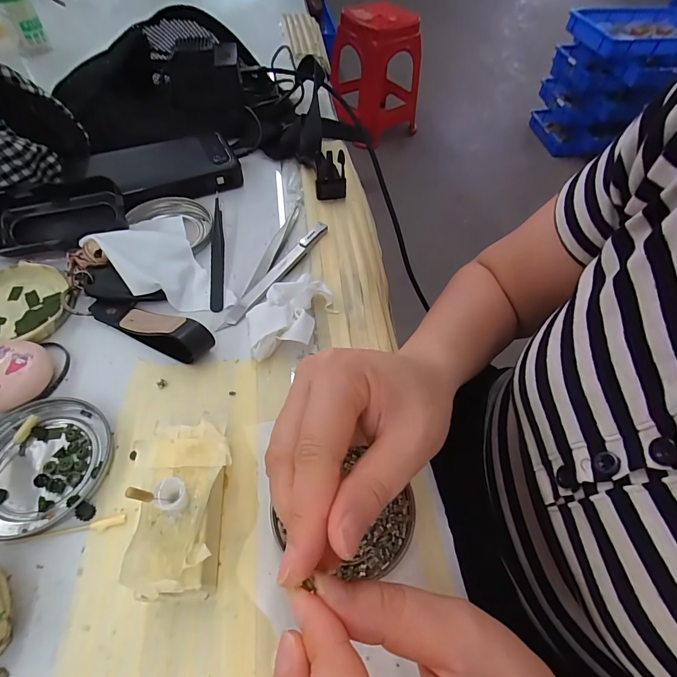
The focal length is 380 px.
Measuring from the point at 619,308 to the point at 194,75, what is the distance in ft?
1.542

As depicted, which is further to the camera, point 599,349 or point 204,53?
point 204,53

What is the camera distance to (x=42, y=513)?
21.0cm

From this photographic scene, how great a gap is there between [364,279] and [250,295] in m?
0.096

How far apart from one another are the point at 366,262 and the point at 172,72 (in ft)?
1.062

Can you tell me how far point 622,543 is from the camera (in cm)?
18.4

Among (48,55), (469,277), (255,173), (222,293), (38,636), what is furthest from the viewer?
(48,55)

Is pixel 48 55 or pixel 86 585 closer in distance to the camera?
pixel 86 585

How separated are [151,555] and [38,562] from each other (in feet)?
0.258

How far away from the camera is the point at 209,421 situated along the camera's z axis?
8.40 inches

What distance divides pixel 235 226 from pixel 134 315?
0.132 metres

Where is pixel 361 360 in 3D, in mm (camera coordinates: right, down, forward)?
(10, 10, 169)

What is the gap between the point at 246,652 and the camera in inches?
7.13

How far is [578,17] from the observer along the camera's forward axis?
163.9 cm

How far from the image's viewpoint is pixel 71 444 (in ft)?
0.758

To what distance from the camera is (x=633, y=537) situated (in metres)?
0.180

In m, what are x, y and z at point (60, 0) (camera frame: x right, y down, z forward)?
(-0.523, -0.636, 0.708)

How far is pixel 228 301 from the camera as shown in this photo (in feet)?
0.988

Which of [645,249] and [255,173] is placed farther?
[255,173]

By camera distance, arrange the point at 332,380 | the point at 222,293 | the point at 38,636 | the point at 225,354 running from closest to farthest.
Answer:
1. the point at 332,380
2. the point at 38,636
3. the point at 225,354
4. the point at 222,293

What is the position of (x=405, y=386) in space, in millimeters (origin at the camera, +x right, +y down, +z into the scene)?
(31, 22, 174)

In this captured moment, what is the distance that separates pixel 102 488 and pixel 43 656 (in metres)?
0.075

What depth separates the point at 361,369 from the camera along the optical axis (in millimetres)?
166
